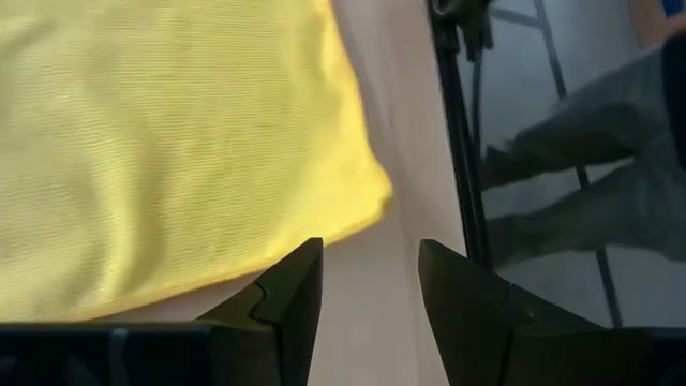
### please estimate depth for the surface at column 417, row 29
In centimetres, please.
28.3 cm

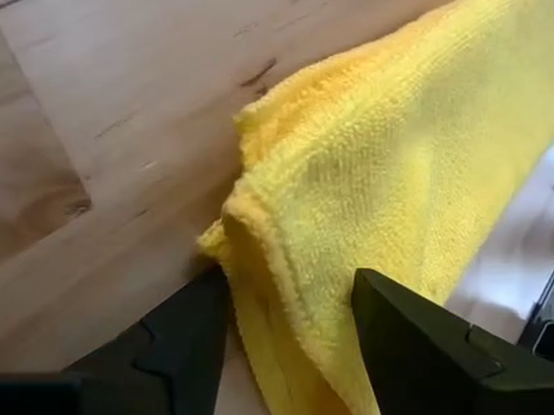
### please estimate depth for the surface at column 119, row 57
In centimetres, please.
7.5 cm

